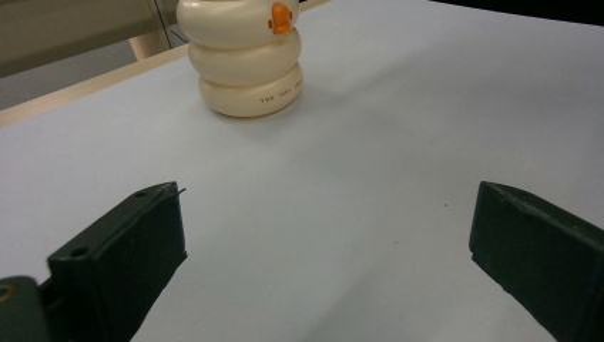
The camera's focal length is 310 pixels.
Quick check: how far is the point at x=359, y=30 from the point at x=365, y=207?
a) 53.5 centimeters
b) 31.9 centimeters
c) 19.0 centimeters
b
Quick check: how far is the point at x=386, y=327 from the point at x=549, y=213?
a) 20.6 centimeters
b) 6.1 centimeters
c) 11.2 centimeters
c
Quick check: how far is the point at x=218, y=258 from the point at x=550, y=42?
a) 5.3 centimeters
b) 10.8 centimeters
c) 22.1 centimeters
d) 45.2 centimeters
d
Where along the depth axis is the point at x=550, y=42, counting from the camera?
a) 37.4 centimeters
b) 18.0 centimeters
a
Compare the depth of the point at x=386, y=327 and the point at x=359, y=30; which is closer to the camera?
a) the point at x=359, y=30
b) the point at x=386, y=327
b
Depth reading at the point at x=79, y=103?
a) 92.7 centimeters
b) 33.3 centimeters
c) 154.7 centimeters
d) 55.6 centimeters
b
What is the distance between the camera and the point at x=549, y=213?
a) 3.7 centimeters
b) 1.9 centimeters
c) 7.0 centimeters
d) 13.4 centimeters
c
So is the point at x=218, y=258 further from the camera than 10 centimeters, would you say?
a) No
b) Yes
b
